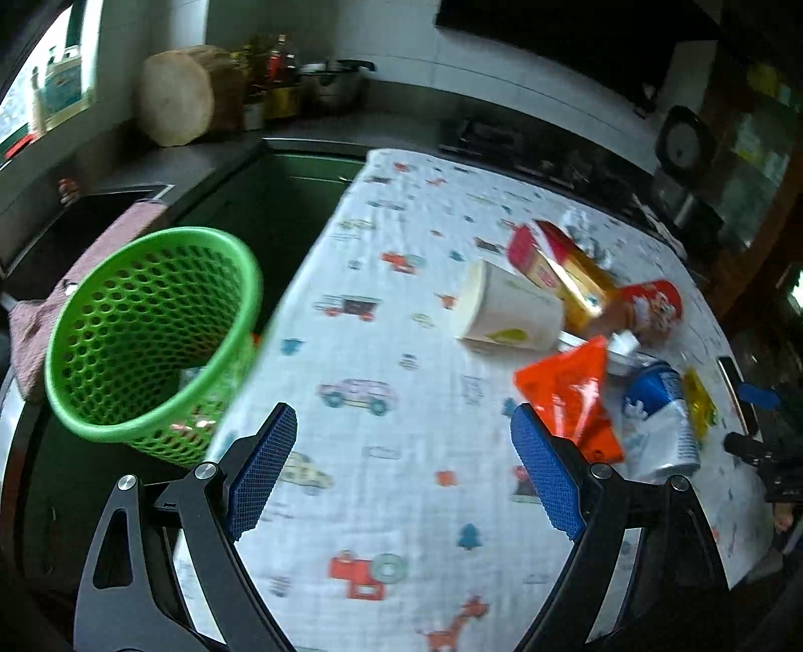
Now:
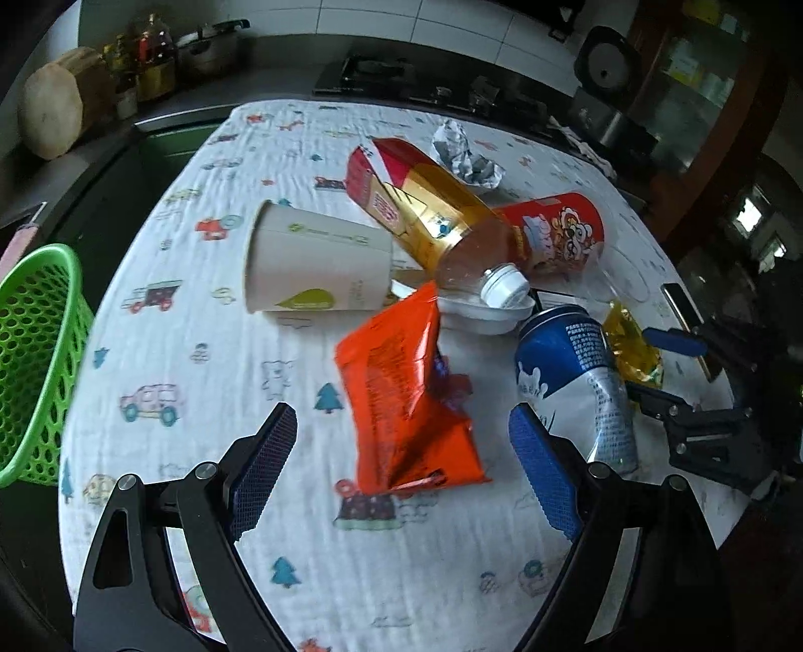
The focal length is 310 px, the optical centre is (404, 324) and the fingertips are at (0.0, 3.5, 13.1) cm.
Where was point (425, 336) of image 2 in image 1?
[598, 373]
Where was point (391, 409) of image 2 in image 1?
[567, 421]
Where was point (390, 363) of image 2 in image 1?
[570, 389]
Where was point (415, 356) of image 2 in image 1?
[589, 386]
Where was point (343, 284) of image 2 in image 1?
[533, 329]
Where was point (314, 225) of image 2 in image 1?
[520, 284]
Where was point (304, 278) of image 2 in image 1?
[513, 320]
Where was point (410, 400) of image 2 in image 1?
[582, 416]
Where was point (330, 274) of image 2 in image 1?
[528, 321]
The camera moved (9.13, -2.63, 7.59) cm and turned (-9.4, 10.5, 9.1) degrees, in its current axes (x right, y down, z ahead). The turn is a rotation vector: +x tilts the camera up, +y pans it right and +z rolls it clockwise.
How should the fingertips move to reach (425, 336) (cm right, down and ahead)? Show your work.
Match in image 1: (598, 373)
Lens distortion: too large to triangulate
Depth ≈ 13.0 cm
Right of the camera = (x - centre x) · depth / focal length = (425 - 404) · 13.0 / 310 = 0.9 cm
Down from the camera = (y - centre y) · depth / focal length = (336 - 324) · 13.0 / 310 = 0.5 cm
Offset = (right, down, depth) - fingertips = (0.9, 0.5, 13.0) - (0.0, 3.5, 13.1) = (0.9, -3.0, -0.1) cm
Between the fingers? no
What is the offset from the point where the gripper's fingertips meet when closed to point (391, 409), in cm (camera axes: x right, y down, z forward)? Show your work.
Match in image 1: (567, 421)
Lens distortion: too large to triangulate
Depth ≈ 13.3 cm
Right of the camera ≈ -0.6 cm
Down from the camera ≈ 3.8 cm
Offset = (right, down, depth) - fingertips = (-0.6, 3.8, 13.3) - (0.0, 3.5, 13.1) = (-0.6, 0.3, 0.2) cm
Between the fingers? yes
